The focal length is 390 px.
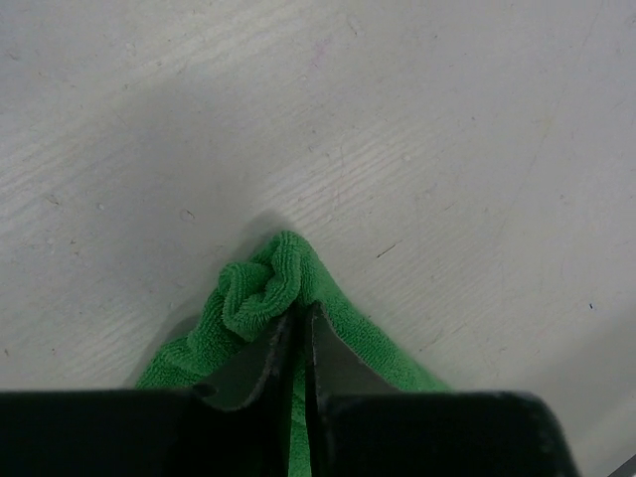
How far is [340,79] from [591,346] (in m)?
0.221

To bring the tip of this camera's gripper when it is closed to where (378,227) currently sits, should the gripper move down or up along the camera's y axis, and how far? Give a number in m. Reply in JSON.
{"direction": "up", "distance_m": 0.031}

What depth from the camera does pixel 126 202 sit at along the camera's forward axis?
131 millimetres

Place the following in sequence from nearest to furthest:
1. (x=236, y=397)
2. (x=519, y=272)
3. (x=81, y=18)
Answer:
(x=236, y=397)
(x=81, y=18)
(x=519, y=272)

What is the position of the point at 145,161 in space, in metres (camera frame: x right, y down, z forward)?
(-0.060, -0.027, 0.129)

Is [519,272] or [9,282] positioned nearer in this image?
[9,282]

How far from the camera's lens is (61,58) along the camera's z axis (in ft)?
0.373

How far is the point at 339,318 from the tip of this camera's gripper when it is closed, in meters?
0.019

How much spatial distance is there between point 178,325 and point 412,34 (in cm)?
14.2

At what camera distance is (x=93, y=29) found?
114mm

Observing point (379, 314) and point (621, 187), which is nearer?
point (379, 314)

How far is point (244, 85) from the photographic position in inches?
5.15

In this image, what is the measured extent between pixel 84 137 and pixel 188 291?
6.3 cm

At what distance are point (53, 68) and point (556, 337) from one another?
0.863 ft

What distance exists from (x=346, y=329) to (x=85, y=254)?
0.331ft

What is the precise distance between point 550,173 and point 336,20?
123 mm

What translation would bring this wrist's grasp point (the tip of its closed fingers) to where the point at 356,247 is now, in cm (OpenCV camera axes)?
(2.2, -2.2, 1.5)

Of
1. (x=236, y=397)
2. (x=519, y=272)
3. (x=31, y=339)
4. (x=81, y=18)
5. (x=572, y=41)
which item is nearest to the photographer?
(x=236, y=397)

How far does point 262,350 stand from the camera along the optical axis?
97 mm

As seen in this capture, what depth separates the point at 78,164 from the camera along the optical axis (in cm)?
12.3

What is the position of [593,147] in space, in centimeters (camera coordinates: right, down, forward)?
(13.0, -4.6, 18.6)

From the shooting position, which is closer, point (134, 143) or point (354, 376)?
point (354, 376)

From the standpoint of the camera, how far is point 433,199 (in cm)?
16.7

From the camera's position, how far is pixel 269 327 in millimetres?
115

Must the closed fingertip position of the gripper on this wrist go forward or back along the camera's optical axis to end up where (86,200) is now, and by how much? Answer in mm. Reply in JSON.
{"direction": "back", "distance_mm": 21}

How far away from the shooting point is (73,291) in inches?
5.31

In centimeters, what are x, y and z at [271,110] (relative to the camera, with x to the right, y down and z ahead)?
(-1.9, -4.6, 13.6)
